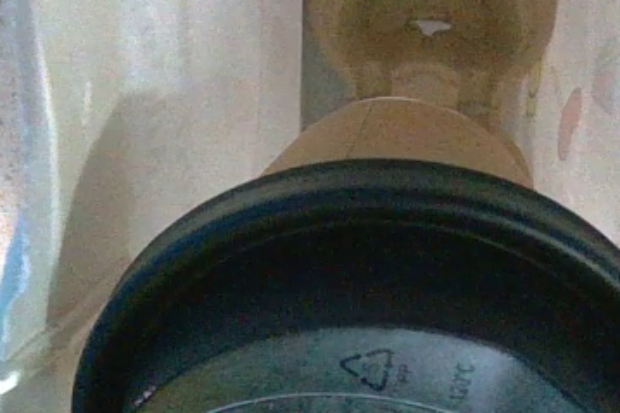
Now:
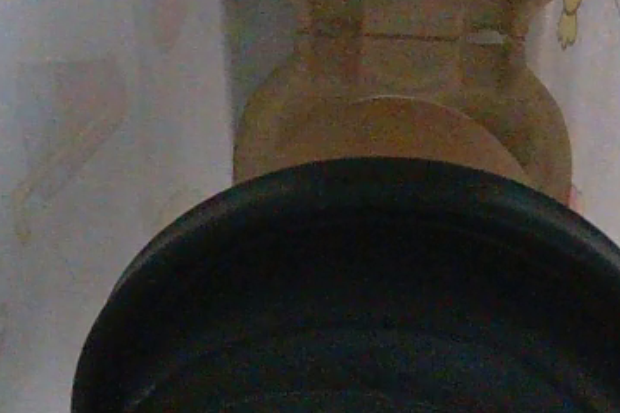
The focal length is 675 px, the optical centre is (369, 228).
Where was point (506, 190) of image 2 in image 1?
on the gripper
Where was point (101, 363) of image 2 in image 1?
on the gripper
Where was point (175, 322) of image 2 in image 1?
on the gripper
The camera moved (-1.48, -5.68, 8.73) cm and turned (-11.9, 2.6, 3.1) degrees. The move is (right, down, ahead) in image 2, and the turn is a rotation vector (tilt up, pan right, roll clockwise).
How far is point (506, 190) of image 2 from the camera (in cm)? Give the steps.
In image 1: it moves with the camera, so can't triangulate
Depth ≈ 8.1 cm
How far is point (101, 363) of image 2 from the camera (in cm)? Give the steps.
In image 1: it moves with the camera, so can't triangulate
Depth ≈ 8.8 cm
